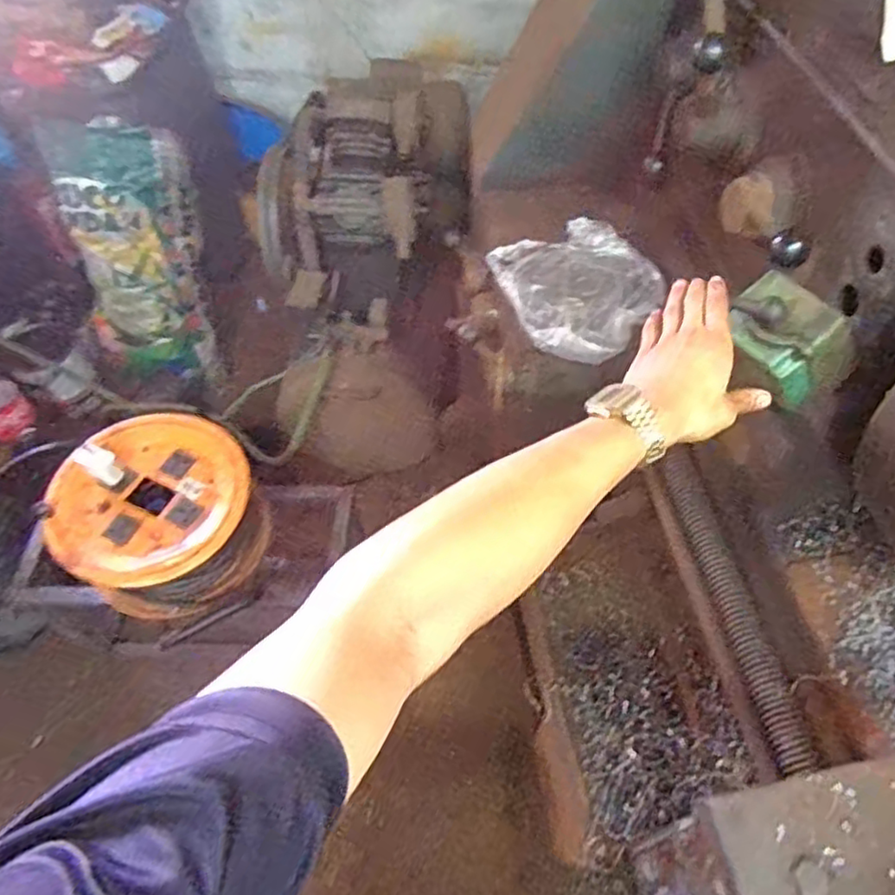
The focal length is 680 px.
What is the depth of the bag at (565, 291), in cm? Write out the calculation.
Edges: (530, 239), (599, 365)
Actual size ~ 19.4 cm
Apparent size = sqrt((599 - 530)**2 + (365 - 239)**2) = 144 px
Depth = focal length * actual size / apparent size = 680 * 19.4 / 144 = 91.6 cm
